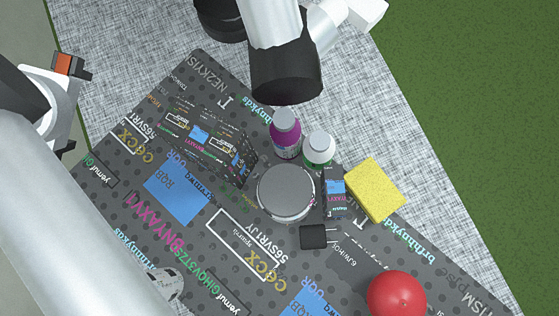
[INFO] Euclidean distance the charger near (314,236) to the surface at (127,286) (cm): 41.3
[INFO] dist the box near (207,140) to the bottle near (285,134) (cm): 10.8
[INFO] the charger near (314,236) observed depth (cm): 58.3
